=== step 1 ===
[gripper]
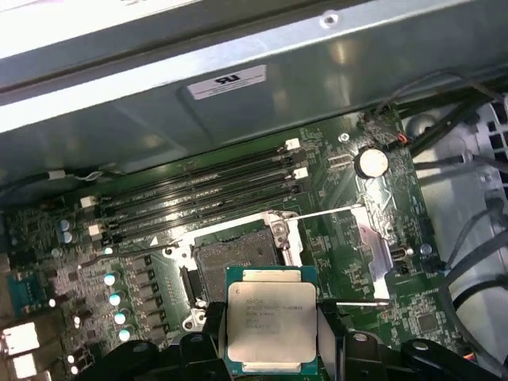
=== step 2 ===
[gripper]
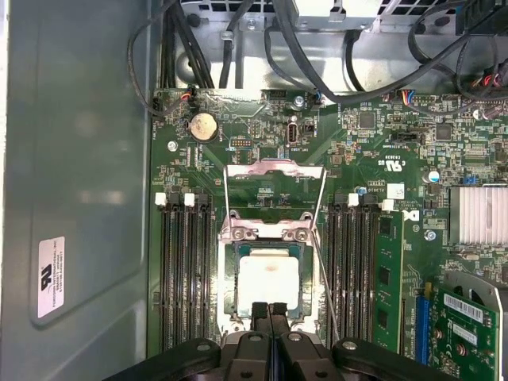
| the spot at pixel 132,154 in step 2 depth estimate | 208 mm |
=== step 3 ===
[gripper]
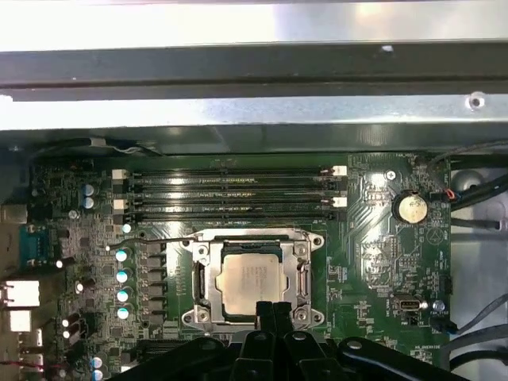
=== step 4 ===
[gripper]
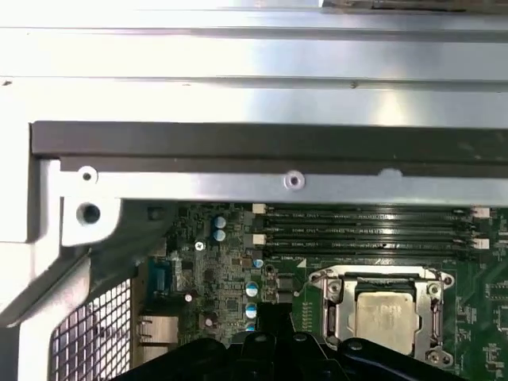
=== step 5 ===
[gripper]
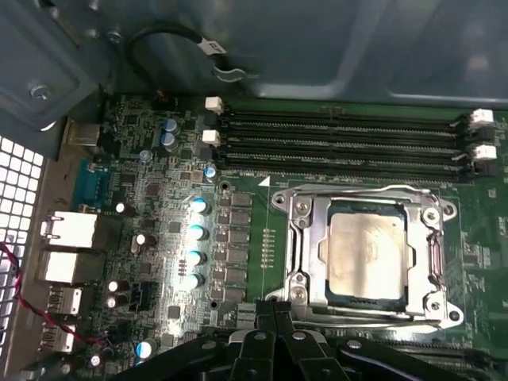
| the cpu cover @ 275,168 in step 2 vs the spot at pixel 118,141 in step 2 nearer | the spot at pixel 118,141 in step 2 |
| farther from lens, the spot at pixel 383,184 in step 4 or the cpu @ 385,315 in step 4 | the cpu @ 385,315 in step 4 |
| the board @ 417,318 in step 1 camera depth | 227 mm |
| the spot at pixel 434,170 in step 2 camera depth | 235 mm |
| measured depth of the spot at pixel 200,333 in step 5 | 164 mm |
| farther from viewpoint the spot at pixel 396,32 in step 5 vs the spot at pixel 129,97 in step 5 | the spot at pixel 129,97 in step 5 |
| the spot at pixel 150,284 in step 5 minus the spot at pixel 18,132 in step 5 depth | 37 mm |
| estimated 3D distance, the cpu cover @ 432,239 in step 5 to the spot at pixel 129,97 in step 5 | 197 mm |
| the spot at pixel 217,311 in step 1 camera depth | 146 mm |
